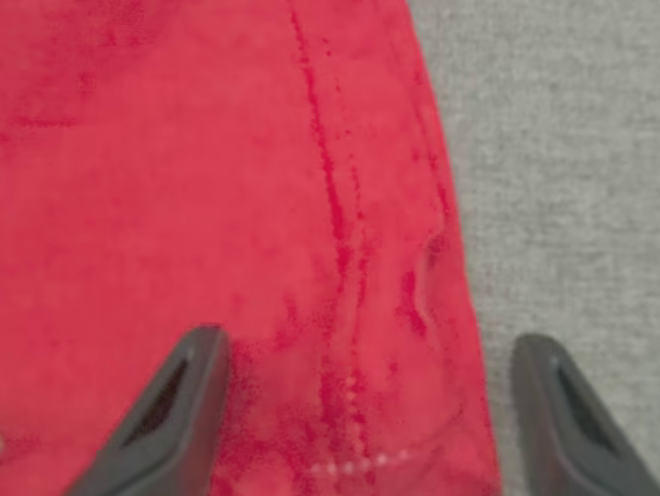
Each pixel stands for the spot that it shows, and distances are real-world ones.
range the spot at <364, 149> to the spot at <77, 216> - 4.6 cm
depth to the spot at <77, 216> - 11.5 cm
depth at the spot at <447, 190> - 11.1 cm
camera range to the spot at <558, 467> - 7.8 cm
